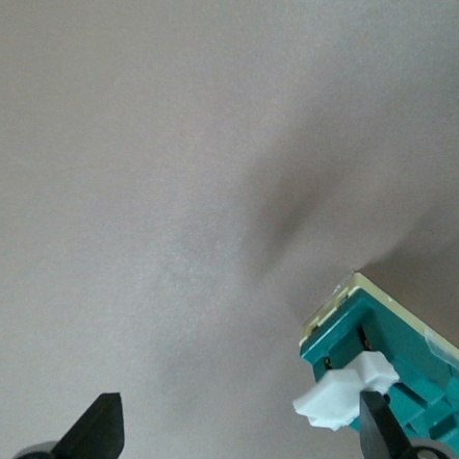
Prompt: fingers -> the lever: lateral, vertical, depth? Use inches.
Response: 1.5 in right / 0.4 in up / 0.6 in back

